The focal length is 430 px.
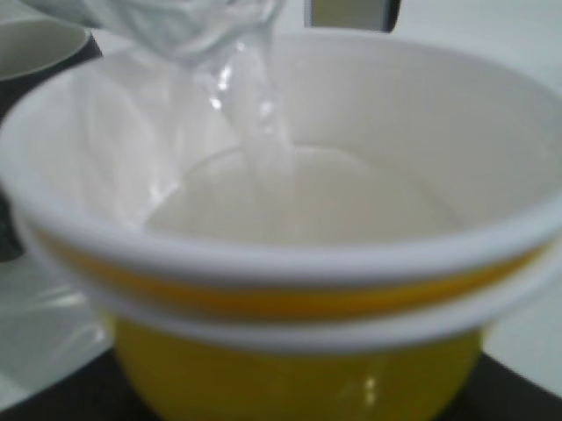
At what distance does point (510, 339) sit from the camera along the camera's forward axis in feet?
0.550

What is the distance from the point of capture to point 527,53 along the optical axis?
1.158 ft

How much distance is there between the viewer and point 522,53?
35.3cm

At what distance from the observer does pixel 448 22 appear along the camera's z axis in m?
0.410

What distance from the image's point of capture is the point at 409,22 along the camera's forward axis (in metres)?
0.413

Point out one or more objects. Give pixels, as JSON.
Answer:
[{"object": "yellow cup", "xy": [299, 352]}]
